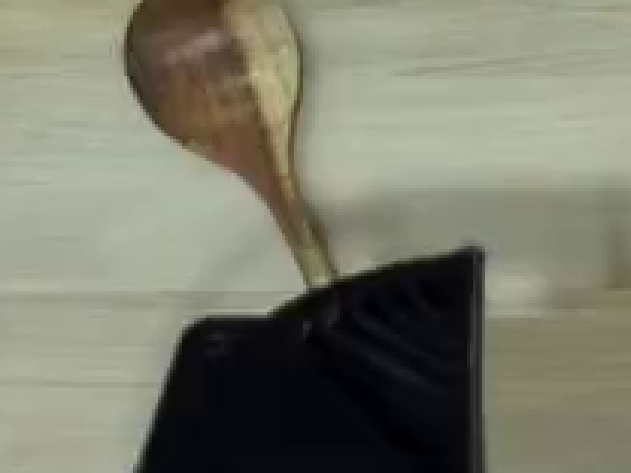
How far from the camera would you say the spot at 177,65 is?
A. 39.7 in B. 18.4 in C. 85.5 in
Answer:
B.
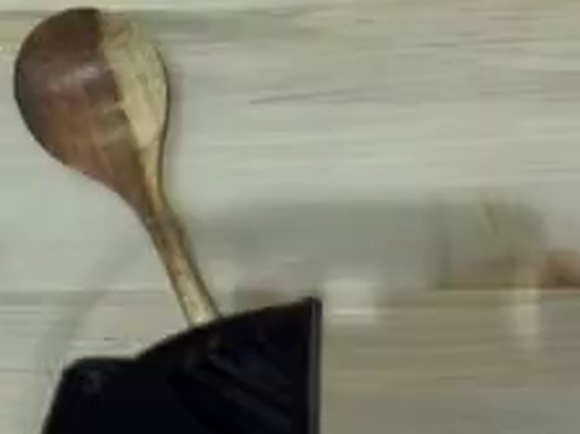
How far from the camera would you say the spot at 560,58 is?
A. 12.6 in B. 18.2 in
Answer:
B.
